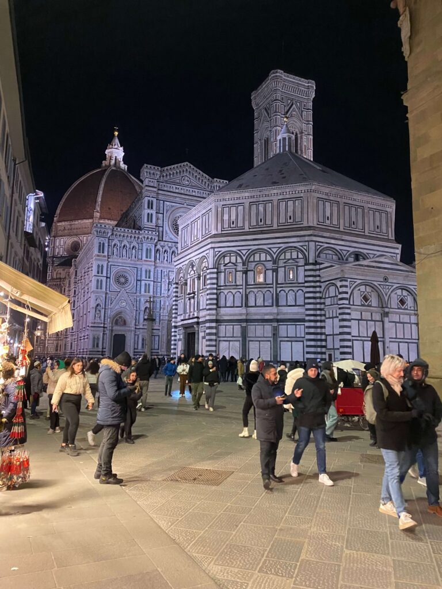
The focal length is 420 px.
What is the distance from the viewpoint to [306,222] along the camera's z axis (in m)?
33.5

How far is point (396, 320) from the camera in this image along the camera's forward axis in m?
31.2

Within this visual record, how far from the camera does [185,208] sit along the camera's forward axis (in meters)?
58.5

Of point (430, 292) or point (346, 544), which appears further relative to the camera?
point (430, 292)

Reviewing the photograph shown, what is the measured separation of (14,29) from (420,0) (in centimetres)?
1693

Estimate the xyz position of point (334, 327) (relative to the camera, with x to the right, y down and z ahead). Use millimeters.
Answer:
(8285, 2424, 30625)

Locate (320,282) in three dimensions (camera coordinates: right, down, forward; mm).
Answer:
(7689, -908, 32188)

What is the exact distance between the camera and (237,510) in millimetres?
5035

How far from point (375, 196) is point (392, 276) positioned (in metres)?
8.73

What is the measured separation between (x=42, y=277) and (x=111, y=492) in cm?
7704

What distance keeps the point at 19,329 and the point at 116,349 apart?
1794 centimetres

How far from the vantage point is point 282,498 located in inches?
217

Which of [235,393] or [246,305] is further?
[246,305]

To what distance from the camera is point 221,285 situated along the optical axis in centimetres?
3447

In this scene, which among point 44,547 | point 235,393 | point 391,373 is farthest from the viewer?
point 235,393

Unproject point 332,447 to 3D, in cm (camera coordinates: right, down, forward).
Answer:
(234, 321, 875)

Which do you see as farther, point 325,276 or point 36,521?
point 325,276

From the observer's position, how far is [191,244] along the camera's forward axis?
3922cm

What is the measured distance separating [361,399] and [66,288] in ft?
248

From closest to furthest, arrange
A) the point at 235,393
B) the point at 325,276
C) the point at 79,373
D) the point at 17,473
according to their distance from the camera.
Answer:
the point at 17,473, the point at 79,373, the point at 235,393, the point at 325,276

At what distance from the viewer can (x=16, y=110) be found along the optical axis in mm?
23234

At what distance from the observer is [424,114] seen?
10.1m

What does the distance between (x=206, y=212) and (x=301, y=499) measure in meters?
33.7
